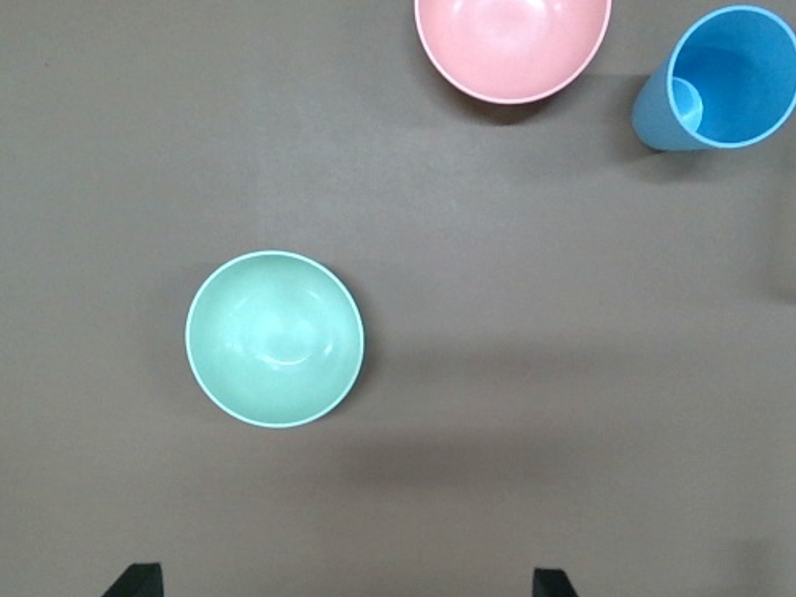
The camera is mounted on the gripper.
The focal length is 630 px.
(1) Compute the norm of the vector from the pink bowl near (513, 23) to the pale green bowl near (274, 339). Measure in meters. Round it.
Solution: ~0.31 m
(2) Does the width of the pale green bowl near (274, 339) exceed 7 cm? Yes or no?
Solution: Yes
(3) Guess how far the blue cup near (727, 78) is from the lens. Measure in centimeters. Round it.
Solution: ~44 cm
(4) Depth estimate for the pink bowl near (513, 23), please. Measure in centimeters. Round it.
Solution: ~47 cm
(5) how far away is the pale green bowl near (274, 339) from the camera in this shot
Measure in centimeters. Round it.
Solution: ~52 cm
